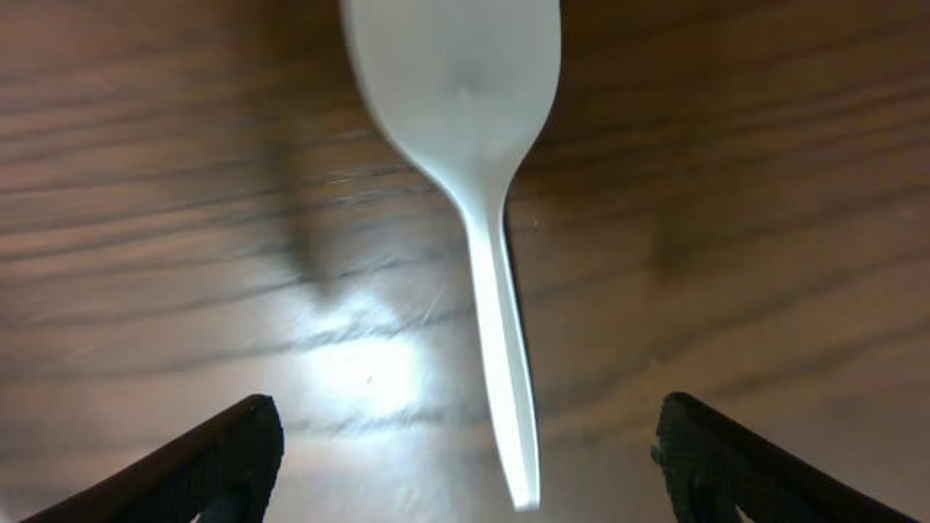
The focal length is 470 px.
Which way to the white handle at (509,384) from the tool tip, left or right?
Pretty sure it's right.
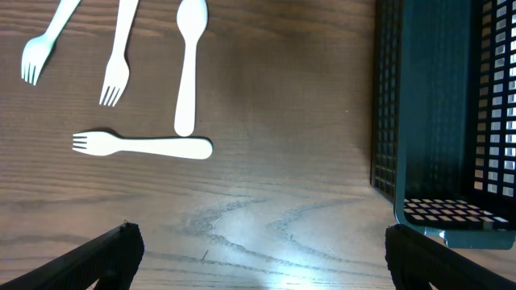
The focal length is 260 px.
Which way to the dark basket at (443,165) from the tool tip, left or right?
Pretty sure it's right.
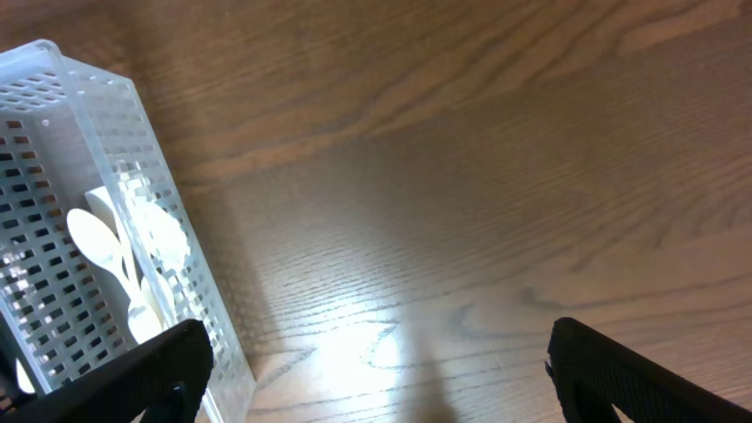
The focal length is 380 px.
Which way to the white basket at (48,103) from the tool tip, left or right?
Pretty sure it's left.
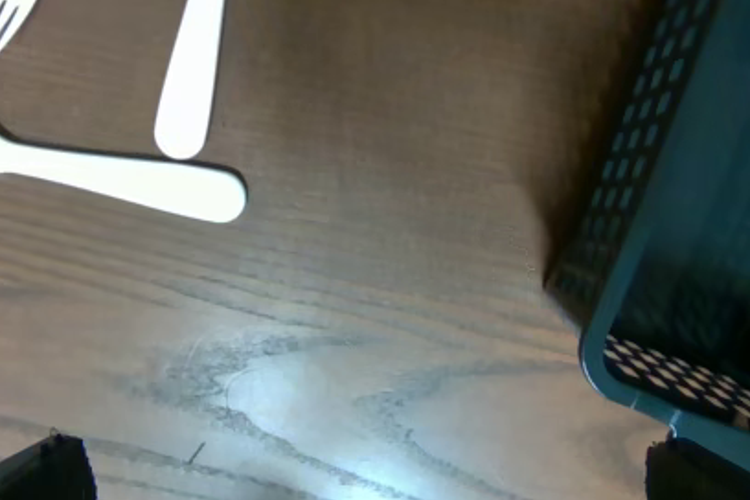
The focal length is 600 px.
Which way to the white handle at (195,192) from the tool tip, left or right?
Pretty sure it's left.
